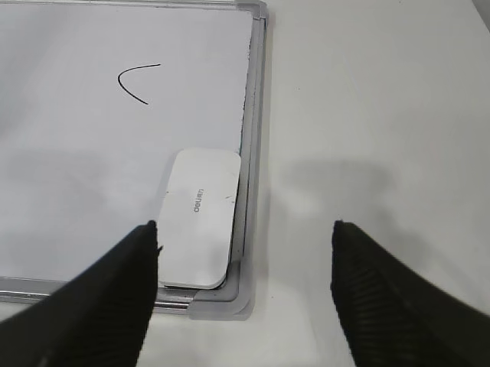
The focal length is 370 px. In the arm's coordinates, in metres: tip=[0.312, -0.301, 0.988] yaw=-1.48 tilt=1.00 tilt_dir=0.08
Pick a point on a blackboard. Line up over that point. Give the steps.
Blackboard: pixel (77, 169)
Going straight down, the gripper lands at: (231, 346)
Error right in the image ≈ -0.155 m
Error up in the image ≈ 0.165 m
Image right, in the arm's axes = (cos(yaw), sin(yaw)) = (cos(-1.48), sin(-1.48)) = (0.091, -0.996)
Image up, in the arm's axes = (-sin(yaw), cos(yaw)) = (0.996, 0.091)
Move = error right × image right + error up × image up = -0.155 × (0.091, -0.996) + 0.165 × (0.996, 0.091) = (0.150, 0.169) m
New position = tip + move = (0.312, -0.301) + (0.150, 0.169) = (0.462, -0.132) m
Distance to move = √(0.150² + 0.169²) = 0.226 m
Lined up before moving (within 0.02 m)? 0.226 ≥ 0.02, so no
